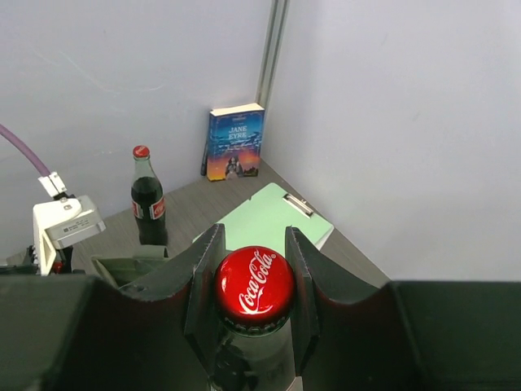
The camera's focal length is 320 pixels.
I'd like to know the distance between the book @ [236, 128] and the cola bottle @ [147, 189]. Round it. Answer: 33 centimeters.
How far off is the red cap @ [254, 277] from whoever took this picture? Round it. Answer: 10 centimeters.
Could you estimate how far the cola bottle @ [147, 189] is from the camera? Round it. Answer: 60 centimeters.
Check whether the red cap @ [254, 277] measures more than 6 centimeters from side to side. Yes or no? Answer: No.
